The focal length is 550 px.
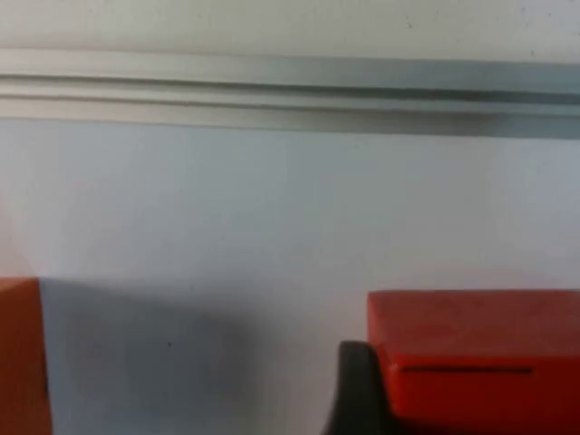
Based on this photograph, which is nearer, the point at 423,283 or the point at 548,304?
the point at 548,304

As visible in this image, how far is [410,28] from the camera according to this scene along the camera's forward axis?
13.9cm

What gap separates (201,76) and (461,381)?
0.321 feet

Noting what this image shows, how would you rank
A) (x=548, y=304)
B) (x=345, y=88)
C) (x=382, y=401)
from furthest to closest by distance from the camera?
1. (x=345, y=88)
2. (x=548, y=304)
3. (x=382, y=401)

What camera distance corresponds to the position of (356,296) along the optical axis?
0.469 ft

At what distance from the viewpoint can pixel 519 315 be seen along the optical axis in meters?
0.112

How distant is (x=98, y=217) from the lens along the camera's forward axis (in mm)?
147

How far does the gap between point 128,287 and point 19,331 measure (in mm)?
28

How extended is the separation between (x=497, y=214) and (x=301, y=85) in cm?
5.9

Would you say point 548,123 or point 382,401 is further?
point 548,123

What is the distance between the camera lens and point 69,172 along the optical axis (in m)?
0.147

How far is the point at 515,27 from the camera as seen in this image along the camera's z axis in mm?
137

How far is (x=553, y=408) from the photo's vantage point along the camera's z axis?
8.8 cm

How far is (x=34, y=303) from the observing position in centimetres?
14.6

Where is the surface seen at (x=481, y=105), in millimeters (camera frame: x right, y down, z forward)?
(47, -31, 137)

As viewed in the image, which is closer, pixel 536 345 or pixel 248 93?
pixel 536 345

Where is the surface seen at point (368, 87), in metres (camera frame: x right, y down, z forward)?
(0.020, -0.037, 0.139)

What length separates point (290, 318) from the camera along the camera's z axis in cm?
14.5

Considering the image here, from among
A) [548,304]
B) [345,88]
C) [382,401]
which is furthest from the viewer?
[345,88]

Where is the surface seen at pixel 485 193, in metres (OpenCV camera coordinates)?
(0.049, -0.010, 0.138)

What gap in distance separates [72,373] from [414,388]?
0.102 m

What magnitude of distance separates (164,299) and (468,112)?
9.1cm
